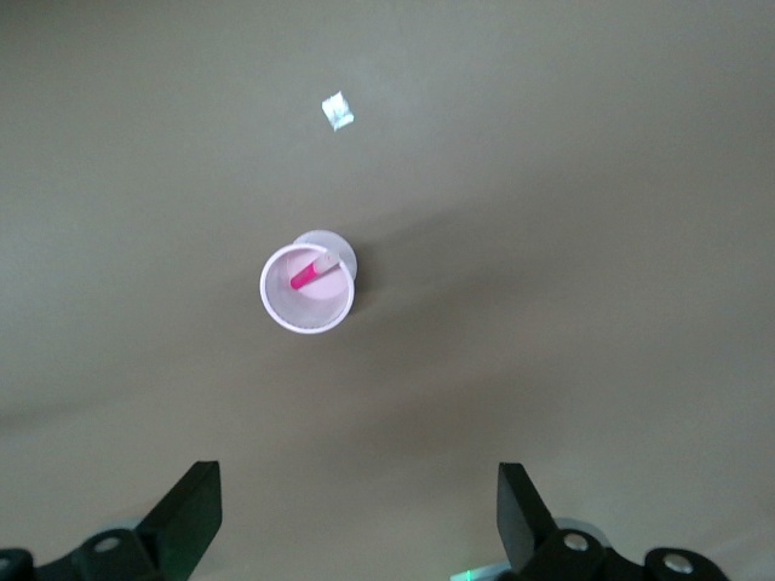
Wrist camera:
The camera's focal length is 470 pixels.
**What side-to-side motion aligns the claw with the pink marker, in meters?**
left: 0.075

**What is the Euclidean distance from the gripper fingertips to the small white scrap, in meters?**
0.406

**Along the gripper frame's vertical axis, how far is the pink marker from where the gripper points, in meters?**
up: 0.055

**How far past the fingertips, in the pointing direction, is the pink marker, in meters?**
0.357

